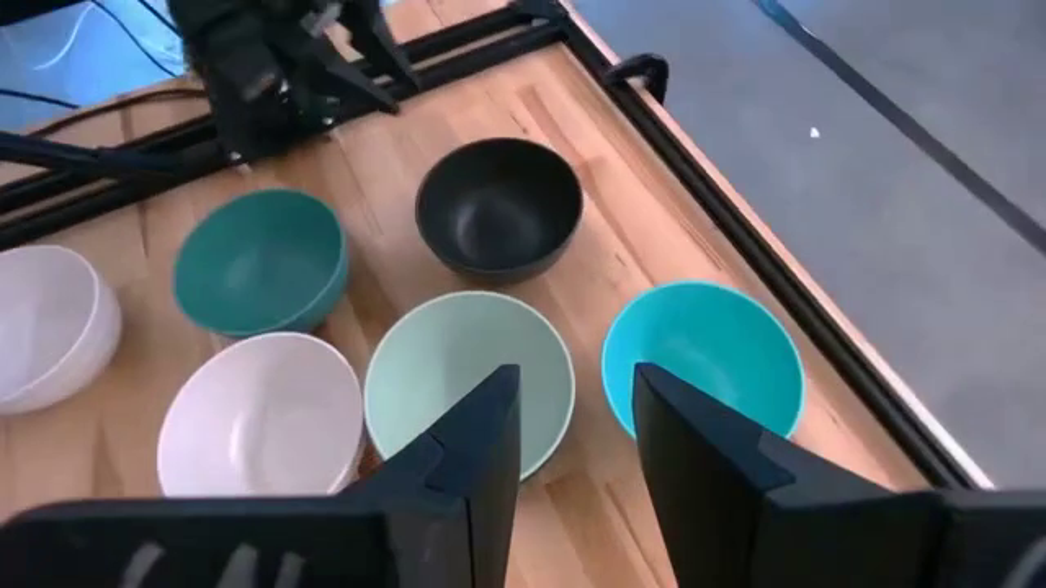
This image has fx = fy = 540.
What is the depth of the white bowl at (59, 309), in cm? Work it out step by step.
Actual size ≈ 13.7 cm
Opposite edges: (60, 247), (60, 400)
Size in pixels = 400 − 247 = 153 px
Distance = focal length × actual size / size in pixels = 540 × 13.7 / 153 = 48.4 cm
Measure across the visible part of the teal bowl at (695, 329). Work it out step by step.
Actual size ≈ 14.8 cm
Opposite edges: (602, 359), (798, 359)
Size in pixels = 798 − 602 = 196 px
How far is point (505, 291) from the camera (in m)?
0.52
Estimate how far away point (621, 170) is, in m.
0.59
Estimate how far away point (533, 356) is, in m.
0.43
